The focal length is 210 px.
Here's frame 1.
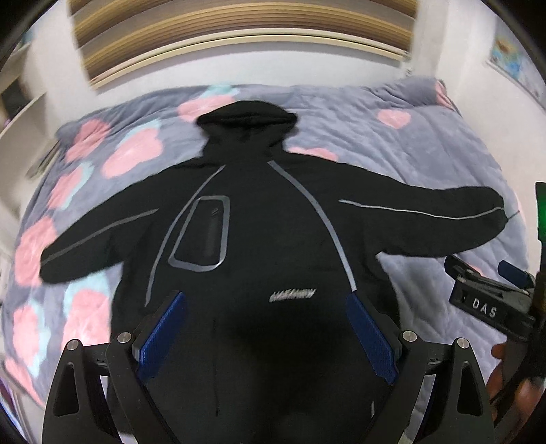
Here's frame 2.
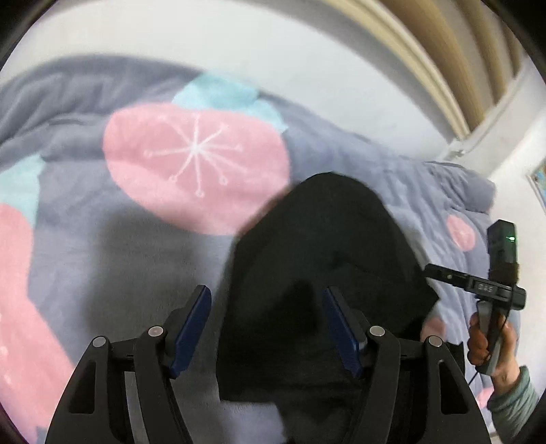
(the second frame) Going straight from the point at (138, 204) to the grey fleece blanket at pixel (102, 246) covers 48 millimeters.
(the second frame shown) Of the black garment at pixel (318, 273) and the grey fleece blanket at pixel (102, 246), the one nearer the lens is the grey fleece blanket.
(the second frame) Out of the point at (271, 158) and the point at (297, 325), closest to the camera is the point at (297, 325).
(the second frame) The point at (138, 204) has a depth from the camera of 151 millimeters.
